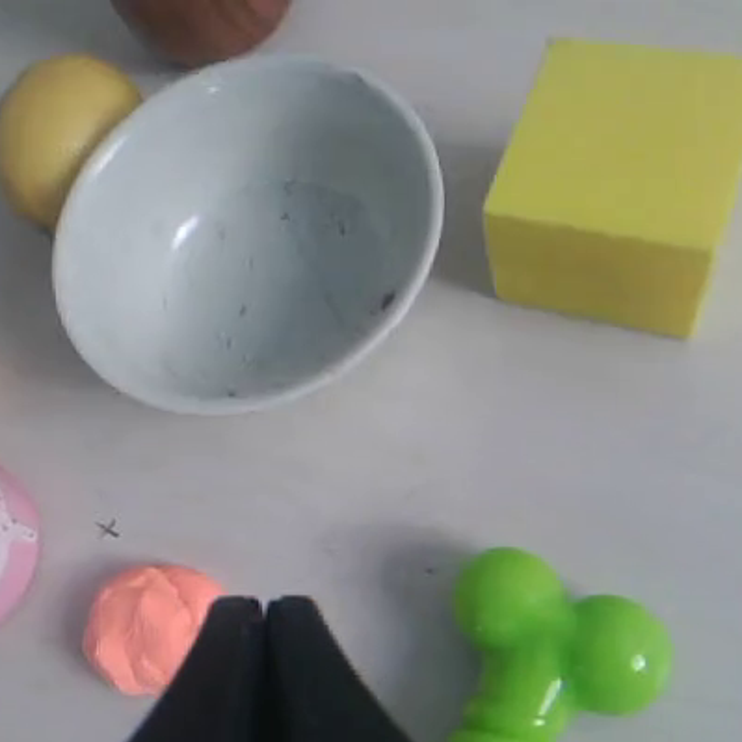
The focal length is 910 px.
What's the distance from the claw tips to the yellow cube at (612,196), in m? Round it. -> 0.19 m.
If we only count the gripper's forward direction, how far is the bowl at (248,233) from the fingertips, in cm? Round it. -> About 23 cm, forward only.
